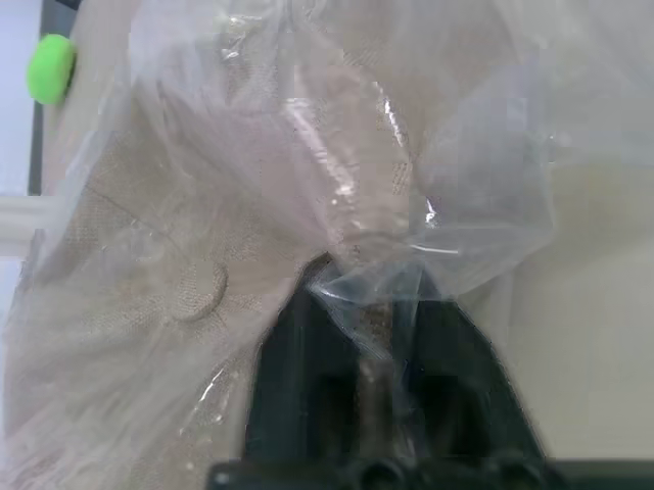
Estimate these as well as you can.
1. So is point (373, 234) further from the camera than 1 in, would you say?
Yes.
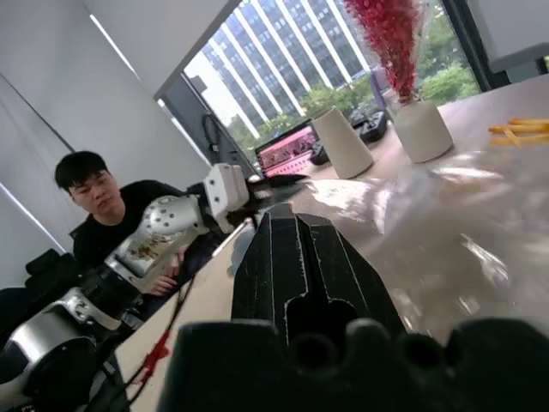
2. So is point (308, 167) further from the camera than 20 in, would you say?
Yes.
